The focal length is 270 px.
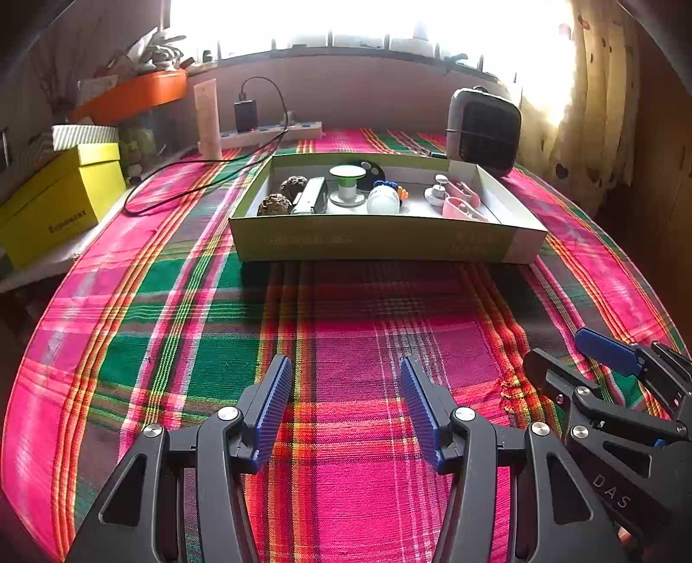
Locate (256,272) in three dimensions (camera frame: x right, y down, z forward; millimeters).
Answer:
(-61, -15, 175)

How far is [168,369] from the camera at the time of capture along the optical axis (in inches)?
4.71

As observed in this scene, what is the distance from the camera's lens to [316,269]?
0.18 m

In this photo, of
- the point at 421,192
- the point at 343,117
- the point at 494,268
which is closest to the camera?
the point at 494,268

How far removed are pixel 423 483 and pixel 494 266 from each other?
16.5 centimetres

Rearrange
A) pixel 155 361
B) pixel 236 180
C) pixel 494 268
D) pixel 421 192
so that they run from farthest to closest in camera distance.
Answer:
pixel 236 180, pixel 421 192, pixel 494 268, pixel 155 361

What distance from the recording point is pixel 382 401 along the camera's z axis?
0.12m

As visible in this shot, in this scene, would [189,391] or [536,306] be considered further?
[536,306]

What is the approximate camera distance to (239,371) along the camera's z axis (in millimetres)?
123

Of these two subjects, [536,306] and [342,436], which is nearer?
[342,436]

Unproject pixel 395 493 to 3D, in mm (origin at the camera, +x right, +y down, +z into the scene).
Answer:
(20, 81, 85)

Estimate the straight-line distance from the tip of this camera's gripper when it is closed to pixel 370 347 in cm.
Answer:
1.6

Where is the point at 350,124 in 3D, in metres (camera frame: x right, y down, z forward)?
(0.010, -0.420, 0.564)

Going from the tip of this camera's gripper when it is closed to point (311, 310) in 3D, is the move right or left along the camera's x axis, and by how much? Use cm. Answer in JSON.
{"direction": "left", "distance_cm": 2.0}

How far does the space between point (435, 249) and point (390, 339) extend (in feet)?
0.25

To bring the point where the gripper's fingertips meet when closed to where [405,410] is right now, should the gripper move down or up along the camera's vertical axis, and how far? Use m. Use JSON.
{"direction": "down", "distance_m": 0.018}

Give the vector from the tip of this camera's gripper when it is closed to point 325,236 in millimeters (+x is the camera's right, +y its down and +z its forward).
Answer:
(-13, -71, 36)

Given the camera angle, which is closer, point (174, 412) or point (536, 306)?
point (174, 412)

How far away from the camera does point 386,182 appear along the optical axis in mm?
234

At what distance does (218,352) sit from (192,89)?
68.5cm

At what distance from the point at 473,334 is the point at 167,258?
0.769ft

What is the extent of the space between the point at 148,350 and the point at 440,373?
16.8 cm

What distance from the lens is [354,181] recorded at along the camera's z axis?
0.747 feet

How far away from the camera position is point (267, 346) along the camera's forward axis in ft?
0.44

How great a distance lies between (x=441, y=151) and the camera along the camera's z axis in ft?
1.41

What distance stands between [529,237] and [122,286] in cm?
32.7

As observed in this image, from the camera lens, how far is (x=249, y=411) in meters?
0.08
